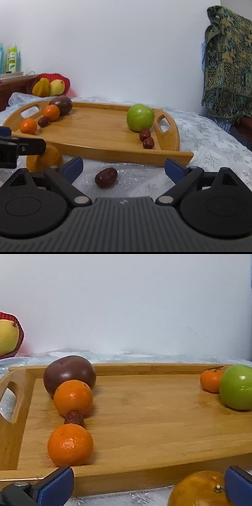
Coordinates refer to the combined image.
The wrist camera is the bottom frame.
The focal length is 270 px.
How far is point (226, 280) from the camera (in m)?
0.758
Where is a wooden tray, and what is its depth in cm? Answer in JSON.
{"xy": [153, 429], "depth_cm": 27.9}
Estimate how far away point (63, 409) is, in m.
0.268
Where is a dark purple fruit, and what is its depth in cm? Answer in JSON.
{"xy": [70, 375], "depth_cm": 30.4}
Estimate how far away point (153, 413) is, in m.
0.313
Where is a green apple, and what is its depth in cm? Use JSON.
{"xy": [240, 387], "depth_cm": 32.1}
